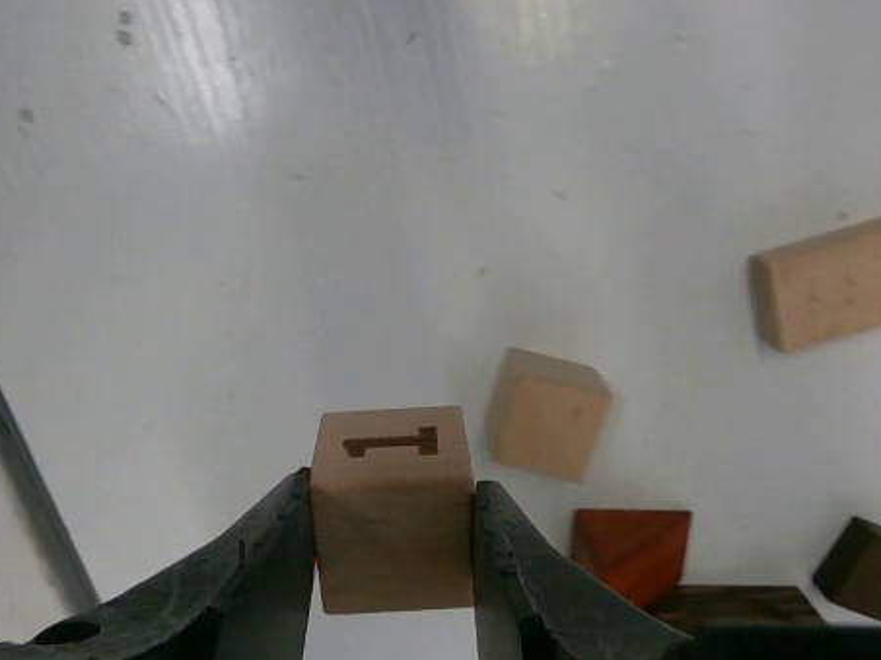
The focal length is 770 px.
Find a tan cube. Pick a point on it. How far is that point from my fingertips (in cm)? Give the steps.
Where the fingertips would meet: pixel (394, 493), depth ≈ 14.9 cm
Tan cube: pixel (391, 470), depth ≈ 13.8 cm
Ahead = object depth - fingertip depth = 13.8 - 14.9 = -1.1 cm
Right of the fingertips ≈ 0.0 cm
Down from the fingertips ≈ -0.6 cm
Straight-line distance = √(ahead² + right² + down²) = √((-1.1)² + 0.0² + (-0.6)²) = 1.3 cm
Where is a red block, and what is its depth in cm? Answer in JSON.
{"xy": [633, 550], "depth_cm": 25.0}
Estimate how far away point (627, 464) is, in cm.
26.5
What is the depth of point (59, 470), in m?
0.27
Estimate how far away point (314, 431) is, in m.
0.26
